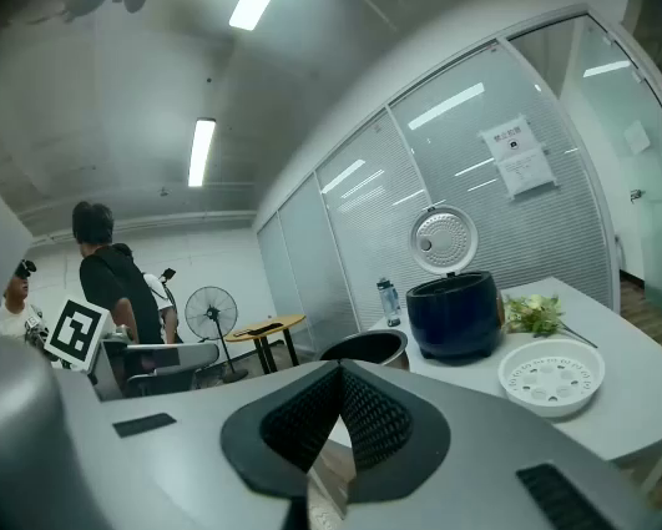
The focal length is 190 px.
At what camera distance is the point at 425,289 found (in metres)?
0.625

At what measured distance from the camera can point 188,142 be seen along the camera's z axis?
83.67 inches

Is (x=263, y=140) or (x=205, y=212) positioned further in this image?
(x=205, y=212)

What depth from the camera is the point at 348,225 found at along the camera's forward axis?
6.166 feet

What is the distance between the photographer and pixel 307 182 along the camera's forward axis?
7.371 feet

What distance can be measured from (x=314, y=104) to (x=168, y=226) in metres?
3.251

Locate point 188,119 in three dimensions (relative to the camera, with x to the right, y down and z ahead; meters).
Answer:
(-1.929, -1.964, 1.804)

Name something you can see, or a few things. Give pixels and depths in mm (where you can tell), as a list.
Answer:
- pot (368,347): 508 mm
- cooker (454,314): 408 mm
- tray (551,378)

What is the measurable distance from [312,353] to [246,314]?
1.460 meters

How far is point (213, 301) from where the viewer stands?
250.7cm

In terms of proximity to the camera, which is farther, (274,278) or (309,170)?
(274,278)

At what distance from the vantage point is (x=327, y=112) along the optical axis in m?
1.794

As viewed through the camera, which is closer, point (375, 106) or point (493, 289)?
point (493, 289)

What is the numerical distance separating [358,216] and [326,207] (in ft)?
1.585

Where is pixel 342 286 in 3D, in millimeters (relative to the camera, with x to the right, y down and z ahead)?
(125, 239, 2092)

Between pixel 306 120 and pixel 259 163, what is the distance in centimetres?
138.1

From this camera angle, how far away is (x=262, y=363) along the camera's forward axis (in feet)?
6.950

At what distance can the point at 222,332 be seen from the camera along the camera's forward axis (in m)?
2.471
